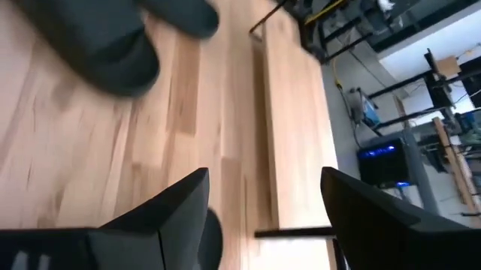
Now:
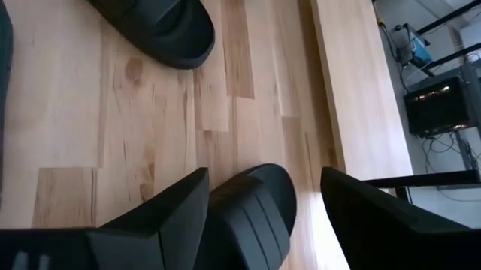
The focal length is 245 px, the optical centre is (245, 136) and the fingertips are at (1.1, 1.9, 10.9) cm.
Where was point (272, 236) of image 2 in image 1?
out of view
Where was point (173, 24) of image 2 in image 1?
[119, 55]
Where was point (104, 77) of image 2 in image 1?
[24, 94]
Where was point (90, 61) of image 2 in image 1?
[13, 75]
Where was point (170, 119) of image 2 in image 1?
[96, 147]
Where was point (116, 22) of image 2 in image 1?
[52, 40]
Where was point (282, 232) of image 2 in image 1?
out of view
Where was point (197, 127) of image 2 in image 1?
[125, 158]
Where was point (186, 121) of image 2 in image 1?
[113, 150]
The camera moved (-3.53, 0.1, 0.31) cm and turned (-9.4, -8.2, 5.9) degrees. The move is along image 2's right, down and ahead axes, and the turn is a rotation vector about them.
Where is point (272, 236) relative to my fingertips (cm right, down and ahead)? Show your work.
Match in image 1: out of view, so can't triangulate
Depth ≈ 22.5 cm
Right of the camera = (x - centre x) · depth / focal length = (272 - 245) · 22.5 / 245 = 2.5 cm
Down from the camera = (y - centre y) · depth / focal length = (236 - 136) · 22.5 / 245 = 9.2 cm
Offset = (right, down, depth) - fingertips = (2.5, 9.2, 22.5) - (1.1, 1.9, 10.9) = (1.4, 7.3, 11.6) cm
Would the fingertips close on that exact spot? no
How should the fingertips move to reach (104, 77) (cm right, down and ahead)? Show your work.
Match in image 1: (24, 94)
Lens distortion: small
With the camera's turn undone = (24, 94) rotated by (9.4, 8.2, -5.9) degrees = (70, 78)
Shift in x = 70 - 104 = -34 px
Pixels from centre = 70 - 245 = -175 px
Depth = (focal length · move right - pixels from centre · move ahead) / shift = (245 · (-3.53) - (-175) · 0.31) / (-34) = (-864.85 - (-54.25)) / (-34) = -810.6 / (-34) = 23.8 cm
Right of the camera ≈ -13.9 cm
Down from the camera ≈ -5.8 cm
Offset = (right, down, depth) - fingertips = (-13.9, -5.8, 23.8) - (1.1, 1.9, 10.9) = (-15.0, -7.7, 12.9) cm
Would the fingertips close on that exact spot? no
